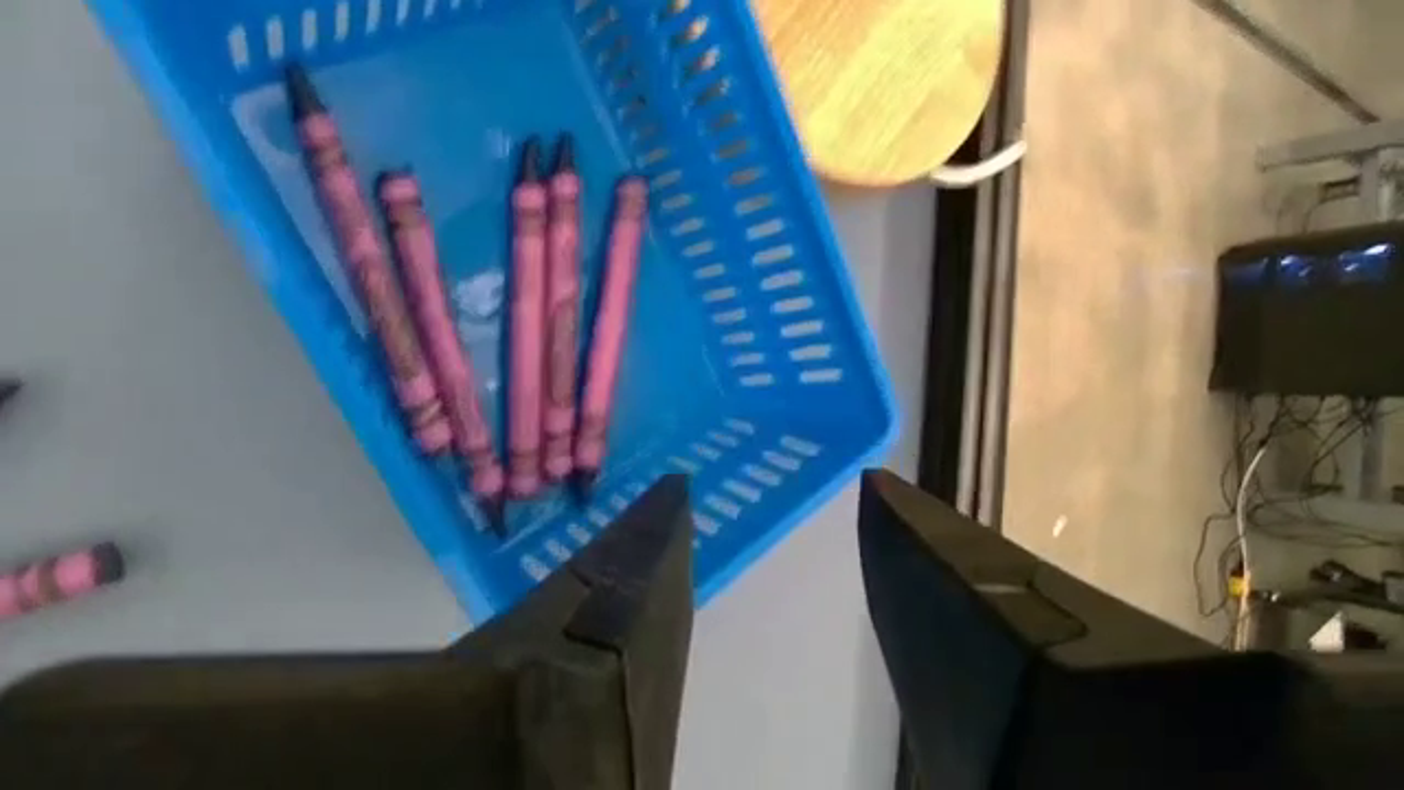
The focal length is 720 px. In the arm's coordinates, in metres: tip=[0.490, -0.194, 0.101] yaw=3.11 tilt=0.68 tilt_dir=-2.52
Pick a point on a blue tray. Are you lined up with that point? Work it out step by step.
Blue tray: pixel (766, 262)
Where the gripper would land if lowered straight down: (552, 472)
Error right in the picture: about 0.047 m
Error up in the picture: about 0.055 m
Picture right, in the arm's axes = (cos(yaw), sin(yaw)) = (cos(3.11), sin(3.11)) = (-1.000, 0.032)
Picture up, in the arm's axes = (-sin(yaw), cos(yaw)) = (-0.032, -1.000)
Move = error right * picture right + error up * picture up = 0.047 * (-1.000, 0.032) + 0.055 * (-0.032, -1.000) = (-0.049, -0.053) m
Goal = tip + move = (0.490, -0.194) + (-0.049, -0.053) = (0.441, -0.247) m
Length of the move = sqrt((-0.049)^2 + (-0.053)^2) = 0.072 m
Lined up (within 0.02 m)? 0.072 >= 0.02, so no
